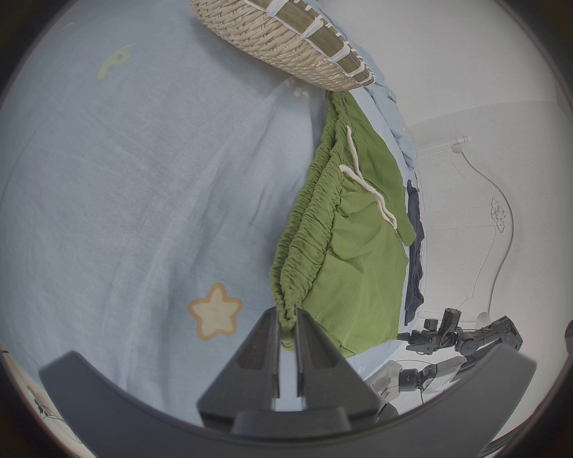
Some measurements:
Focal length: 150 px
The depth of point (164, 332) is 0.06 m.
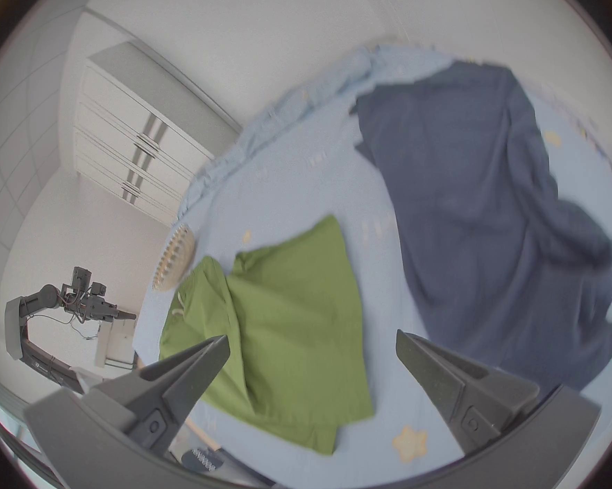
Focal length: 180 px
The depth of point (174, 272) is 0.50 m.
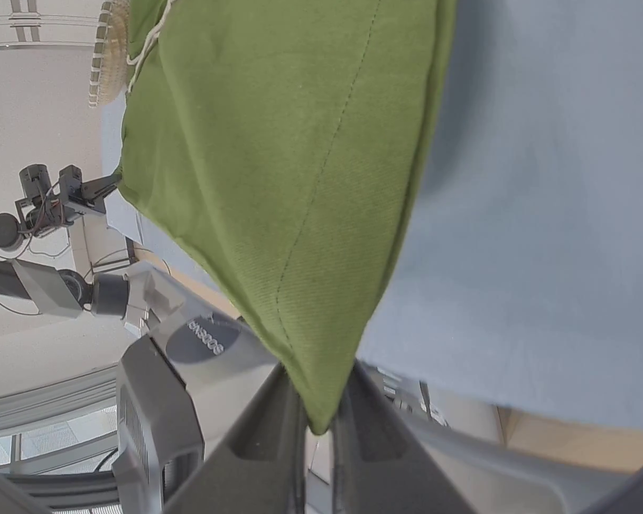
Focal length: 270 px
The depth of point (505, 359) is 0.10 m.
